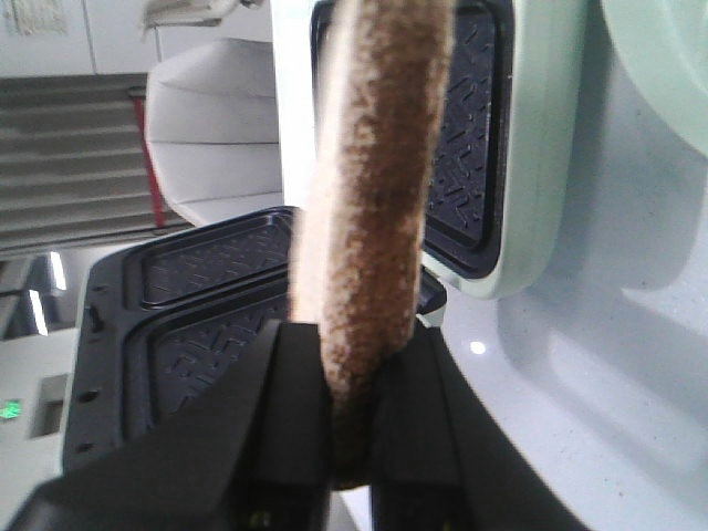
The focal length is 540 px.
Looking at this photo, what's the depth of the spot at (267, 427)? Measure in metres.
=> 0.084
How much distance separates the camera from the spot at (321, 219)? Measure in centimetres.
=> 10.1
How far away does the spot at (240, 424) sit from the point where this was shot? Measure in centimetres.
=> 7.8
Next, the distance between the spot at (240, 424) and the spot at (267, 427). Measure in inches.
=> 0.3
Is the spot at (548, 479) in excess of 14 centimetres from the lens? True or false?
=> True
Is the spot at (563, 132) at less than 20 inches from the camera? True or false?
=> True
